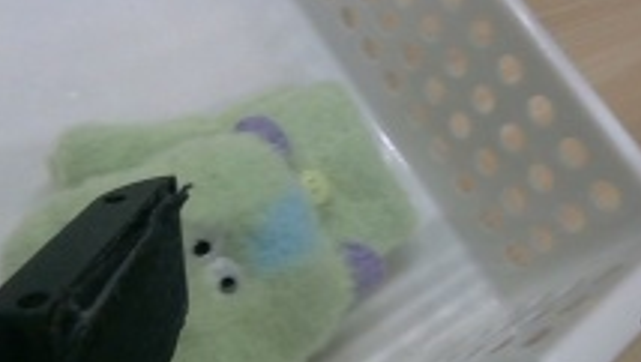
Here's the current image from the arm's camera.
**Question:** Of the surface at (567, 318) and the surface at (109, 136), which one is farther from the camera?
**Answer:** surface at (109, 136)

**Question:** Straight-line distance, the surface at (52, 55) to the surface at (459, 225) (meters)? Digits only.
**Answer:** 0.154

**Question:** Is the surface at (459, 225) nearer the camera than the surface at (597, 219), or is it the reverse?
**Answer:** surface at (597, 219)

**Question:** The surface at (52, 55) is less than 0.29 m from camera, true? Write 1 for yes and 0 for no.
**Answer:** 1

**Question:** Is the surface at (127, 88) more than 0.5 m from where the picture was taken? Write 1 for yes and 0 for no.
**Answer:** 0

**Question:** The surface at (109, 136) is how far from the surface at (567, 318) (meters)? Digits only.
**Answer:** 0.126

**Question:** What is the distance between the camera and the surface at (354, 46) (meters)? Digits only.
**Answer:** 0.244

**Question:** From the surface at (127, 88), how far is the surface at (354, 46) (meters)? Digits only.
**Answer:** 0.083

